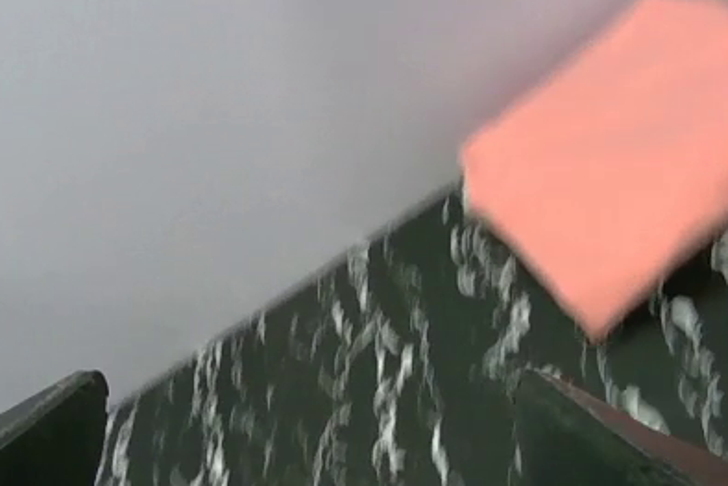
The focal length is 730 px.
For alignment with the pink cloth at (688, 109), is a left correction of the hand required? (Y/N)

N

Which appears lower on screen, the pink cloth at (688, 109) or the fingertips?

the fingertips

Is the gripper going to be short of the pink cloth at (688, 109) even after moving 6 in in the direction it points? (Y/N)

Y

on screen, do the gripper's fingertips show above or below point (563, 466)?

above

